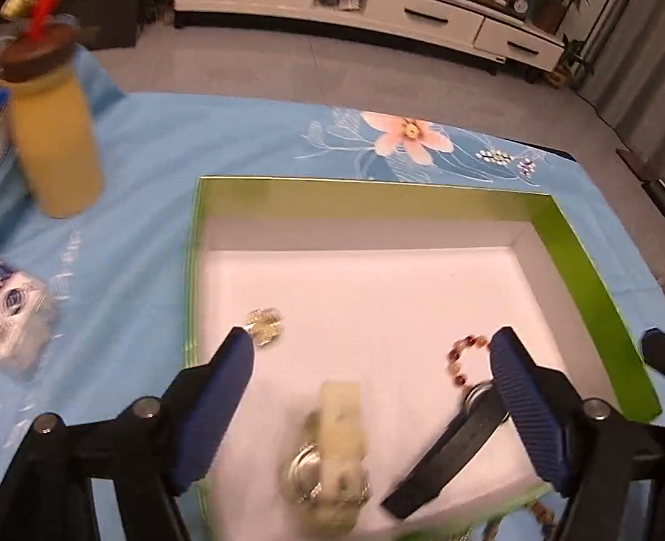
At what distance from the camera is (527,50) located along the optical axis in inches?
63.93

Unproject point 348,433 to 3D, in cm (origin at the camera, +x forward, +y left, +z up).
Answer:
(16.2, -0.6, -7.3)

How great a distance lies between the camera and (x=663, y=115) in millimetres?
1486

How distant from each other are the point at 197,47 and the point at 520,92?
5.507ft

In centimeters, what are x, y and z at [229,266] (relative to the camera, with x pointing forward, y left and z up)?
(26.1, 7.2, 0.2)

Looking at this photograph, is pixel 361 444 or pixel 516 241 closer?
pixel 361 444

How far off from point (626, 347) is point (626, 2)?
2.754 metres

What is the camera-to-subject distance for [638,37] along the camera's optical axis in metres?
1.482

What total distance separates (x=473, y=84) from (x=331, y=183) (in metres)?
1.785

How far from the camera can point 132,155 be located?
30.1cm

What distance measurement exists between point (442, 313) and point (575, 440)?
0.216 metres

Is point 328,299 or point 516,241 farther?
point 516,241

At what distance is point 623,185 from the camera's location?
1.462 m

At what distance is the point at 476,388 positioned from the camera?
23.0 centimetres

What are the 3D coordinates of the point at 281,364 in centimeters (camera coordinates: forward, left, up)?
(23.3, 3.2, -5.8)

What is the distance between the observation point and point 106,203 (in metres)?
0.267

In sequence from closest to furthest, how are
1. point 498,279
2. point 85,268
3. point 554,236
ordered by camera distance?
point 85,268, point 554,236, point 498,279

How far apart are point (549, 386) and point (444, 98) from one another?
163.8 cm

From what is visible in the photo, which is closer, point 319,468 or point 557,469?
point 557,469

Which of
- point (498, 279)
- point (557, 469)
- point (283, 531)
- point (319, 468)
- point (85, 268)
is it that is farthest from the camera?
point (498, 279)

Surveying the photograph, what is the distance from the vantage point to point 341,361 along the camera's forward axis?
0.792ft

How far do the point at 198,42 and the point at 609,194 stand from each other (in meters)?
1.919

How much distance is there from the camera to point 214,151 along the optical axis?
1.068 ft
